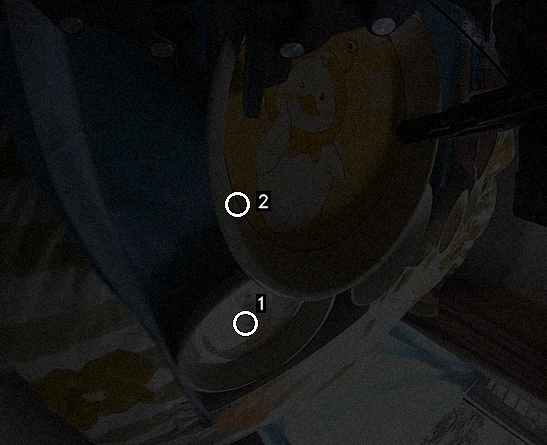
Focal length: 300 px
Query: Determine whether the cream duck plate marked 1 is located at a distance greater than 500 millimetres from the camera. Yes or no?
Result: no
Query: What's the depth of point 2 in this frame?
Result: 139 millimetres from the camera.
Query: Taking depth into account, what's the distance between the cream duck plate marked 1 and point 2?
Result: Best guess: 181 millimetres.
